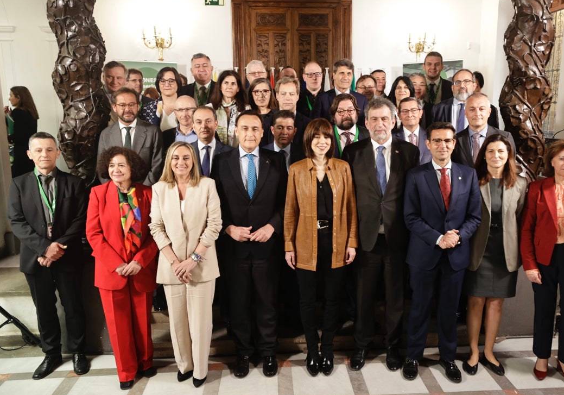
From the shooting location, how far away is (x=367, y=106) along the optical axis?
320 cm

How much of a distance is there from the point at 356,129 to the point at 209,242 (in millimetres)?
1544

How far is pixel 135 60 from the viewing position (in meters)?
8.26

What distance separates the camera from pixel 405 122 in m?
3.61

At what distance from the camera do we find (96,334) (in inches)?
143

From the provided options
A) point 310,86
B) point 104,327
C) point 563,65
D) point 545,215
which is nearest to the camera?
point 545,215

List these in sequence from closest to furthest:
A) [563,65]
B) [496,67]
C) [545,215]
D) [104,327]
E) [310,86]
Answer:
[545,215], [104,327], [310,86], [563,65], [496,67]

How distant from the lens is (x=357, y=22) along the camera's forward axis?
338 inches

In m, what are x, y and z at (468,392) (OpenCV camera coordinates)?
(1.31, 1.37, 3.00)

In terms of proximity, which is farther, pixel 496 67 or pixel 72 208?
pixel 496 67

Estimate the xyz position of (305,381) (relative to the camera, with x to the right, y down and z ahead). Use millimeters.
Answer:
(177, 1352, 3166)

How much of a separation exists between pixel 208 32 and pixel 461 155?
20.8 ft

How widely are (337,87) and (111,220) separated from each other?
7.86 ft

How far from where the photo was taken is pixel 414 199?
300 centimetres

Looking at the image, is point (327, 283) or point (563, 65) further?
point (563, 65)

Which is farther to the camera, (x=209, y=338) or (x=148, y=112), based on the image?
(x=148, y=112)

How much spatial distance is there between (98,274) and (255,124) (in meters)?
1.53

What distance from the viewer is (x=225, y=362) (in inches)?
136

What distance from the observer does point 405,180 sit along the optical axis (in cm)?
309

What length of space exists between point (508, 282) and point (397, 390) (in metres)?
1.12

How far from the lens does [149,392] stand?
309cm

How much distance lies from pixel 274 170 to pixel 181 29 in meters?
6.26

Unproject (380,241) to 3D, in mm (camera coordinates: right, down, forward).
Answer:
(725, 323, 3152)
